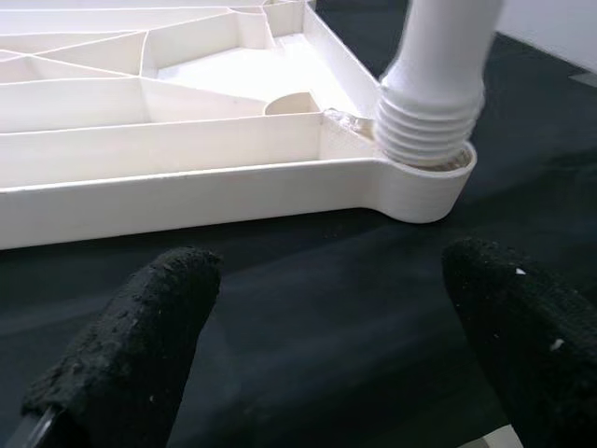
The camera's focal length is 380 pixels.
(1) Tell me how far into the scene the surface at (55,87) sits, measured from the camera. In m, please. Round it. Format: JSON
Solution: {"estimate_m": 0.23}
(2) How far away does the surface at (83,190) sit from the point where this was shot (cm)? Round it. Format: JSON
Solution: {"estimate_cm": 16}
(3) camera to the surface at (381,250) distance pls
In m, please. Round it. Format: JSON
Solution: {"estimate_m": 0.18}
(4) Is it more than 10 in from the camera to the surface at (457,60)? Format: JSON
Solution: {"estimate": false}
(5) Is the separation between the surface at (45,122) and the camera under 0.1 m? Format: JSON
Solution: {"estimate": false}
